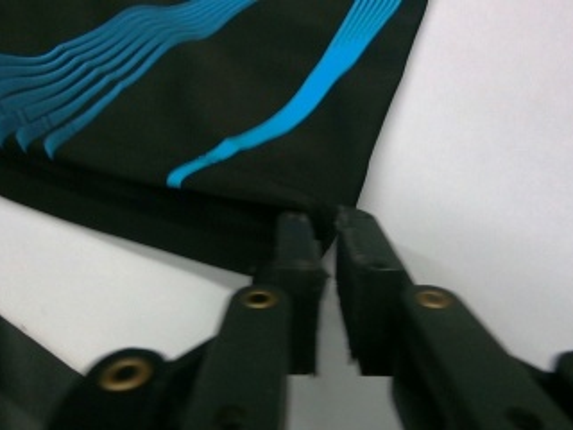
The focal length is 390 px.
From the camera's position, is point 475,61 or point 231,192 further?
point 475,61

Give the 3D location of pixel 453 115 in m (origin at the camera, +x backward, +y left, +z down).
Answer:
(-0.151, -0.066, -0.039)

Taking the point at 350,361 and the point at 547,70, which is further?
the point at 547,70

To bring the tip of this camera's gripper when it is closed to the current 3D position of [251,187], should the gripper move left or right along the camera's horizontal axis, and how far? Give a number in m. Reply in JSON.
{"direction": "left", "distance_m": 0.020}

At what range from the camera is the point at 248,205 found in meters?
0.115

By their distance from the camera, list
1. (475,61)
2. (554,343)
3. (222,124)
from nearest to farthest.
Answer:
(554,343), (222,124), (475,61)

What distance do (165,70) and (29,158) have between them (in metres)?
0.060

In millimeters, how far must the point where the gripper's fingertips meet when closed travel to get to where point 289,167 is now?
26

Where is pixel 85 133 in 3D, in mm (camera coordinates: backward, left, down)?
(-137, 71, -29)

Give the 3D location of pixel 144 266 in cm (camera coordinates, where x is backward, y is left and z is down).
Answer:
(-12.9, 4.7, 1.7)

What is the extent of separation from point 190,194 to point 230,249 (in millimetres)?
24

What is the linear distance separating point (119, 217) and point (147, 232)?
0.012m

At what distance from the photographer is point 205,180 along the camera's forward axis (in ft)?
0.387

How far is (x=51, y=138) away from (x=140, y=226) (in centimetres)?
5.1

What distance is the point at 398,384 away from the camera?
6.9cm

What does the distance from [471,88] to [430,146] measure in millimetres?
35

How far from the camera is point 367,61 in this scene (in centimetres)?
15.7

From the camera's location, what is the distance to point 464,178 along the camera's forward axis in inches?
5.47

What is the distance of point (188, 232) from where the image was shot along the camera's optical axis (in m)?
0.115

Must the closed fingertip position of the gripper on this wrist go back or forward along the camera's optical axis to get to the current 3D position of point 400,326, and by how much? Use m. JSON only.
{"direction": "back", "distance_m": 0.043}

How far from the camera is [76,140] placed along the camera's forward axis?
135mm

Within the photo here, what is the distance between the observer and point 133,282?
129 mm

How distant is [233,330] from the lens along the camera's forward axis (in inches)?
2.37

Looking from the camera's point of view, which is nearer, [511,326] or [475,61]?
[511,326]

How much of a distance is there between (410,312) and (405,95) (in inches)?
4.51

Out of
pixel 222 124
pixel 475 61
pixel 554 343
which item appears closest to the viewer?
pixel 554 343

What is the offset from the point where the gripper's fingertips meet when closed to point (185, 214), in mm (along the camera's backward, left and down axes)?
(-6, 41, -7)
